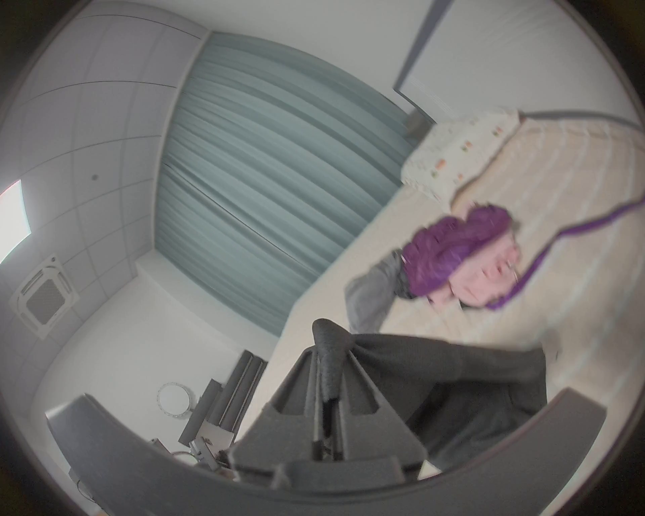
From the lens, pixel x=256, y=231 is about 1.81 metres away.
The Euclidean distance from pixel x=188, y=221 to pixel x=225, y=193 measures 0.81 metres.
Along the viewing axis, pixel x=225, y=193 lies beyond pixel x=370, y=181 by 0.28 metres.
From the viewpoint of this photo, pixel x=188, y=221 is 1.92 metres away.
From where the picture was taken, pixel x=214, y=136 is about 1.34 metres away.
